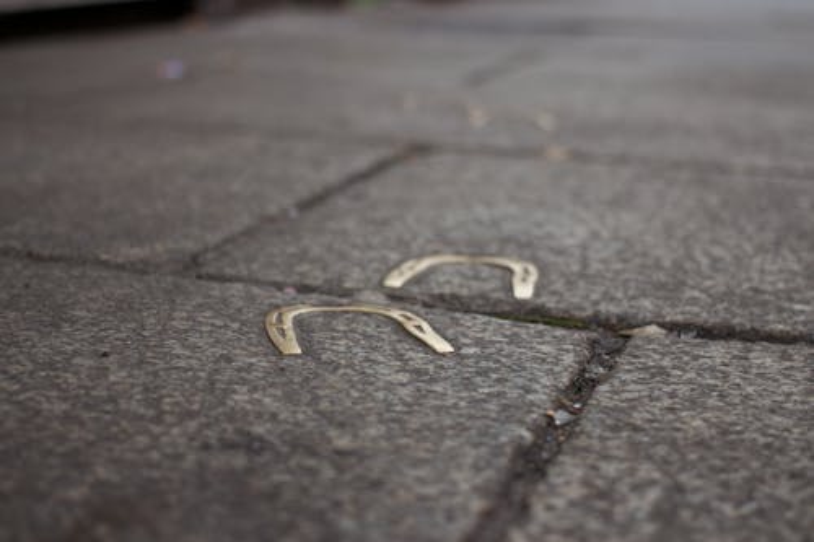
Input: Find the depth of the metal horseshoe shape seen at <404, 318>. (Unit: cm) Number only.
Output: 96
Input: Taking the point at <254, 453> as the reference, how far behind it is the point at <300, 272> in depth (cm)? Number only.
Output: 22
Input: Are the camera and the point at <577, 438> separated by more than 200 centimeters?
Output: nope
Input: the point at <577, 238> further than 200 centimeters from cam
Output: nope
